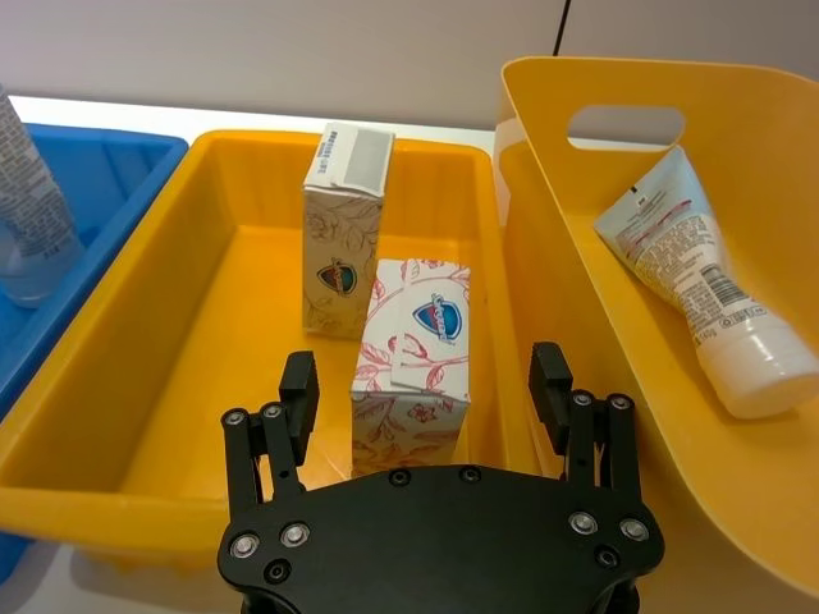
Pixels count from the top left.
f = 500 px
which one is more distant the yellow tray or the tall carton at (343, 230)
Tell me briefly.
It would be the yellow tray.
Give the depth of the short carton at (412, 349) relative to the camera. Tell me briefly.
14.9 cm, roughly.
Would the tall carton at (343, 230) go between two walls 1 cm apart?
No
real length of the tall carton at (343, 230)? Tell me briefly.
I'd say 11.2 cm.
